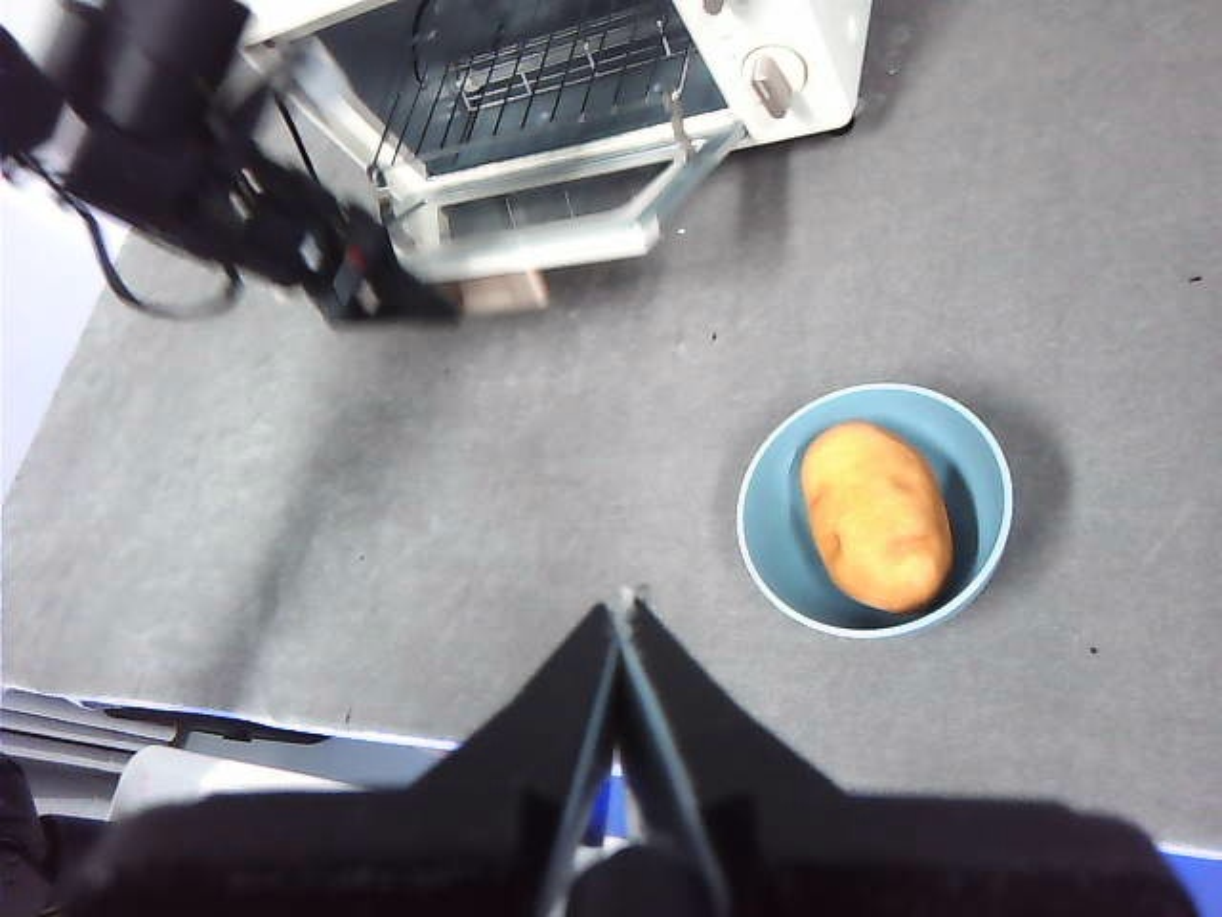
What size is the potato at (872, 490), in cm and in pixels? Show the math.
Real span ≈ 8.9 cm
Opposite edges: (858, 420), (898, 613)
Apparent span = √((898 − 858)² + (613 − 420)²) = 197 px
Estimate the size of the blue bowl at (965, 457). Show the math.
Real span ≈ 12.0 cm
Opposite edges: (737, 511), (1011, 511)
Apparent span = 1011 − 737 = 274 px
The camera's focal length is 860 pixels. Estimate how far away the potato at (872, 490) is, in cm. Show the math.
Distance = focal length × real span ÷ apparent span = 860 × 8.9 ÷ 197 = 38.9 cm
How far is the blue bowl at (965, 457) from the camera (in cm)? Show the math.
Distance = focal length × real span ÷ apparent span = 860 × 12.0 ÷ 274 = 37.7 cm
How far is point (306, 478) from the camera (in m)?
0.666
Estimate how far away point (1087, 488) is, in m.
0.396
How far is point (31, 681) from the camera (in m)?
0.730
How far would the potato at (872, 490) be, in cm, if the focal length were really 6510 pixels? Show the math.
Distance = focal length × real span ÷ apparent span = 6510 × 8.9 ÷ 197 = 294.1 cm
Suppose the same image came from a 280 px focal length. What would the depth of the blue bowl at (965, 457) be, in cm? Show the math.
Distance = focal length × real span ÷ apparent span = 280 × 12.0 ÷ 274 = 12.3 cm
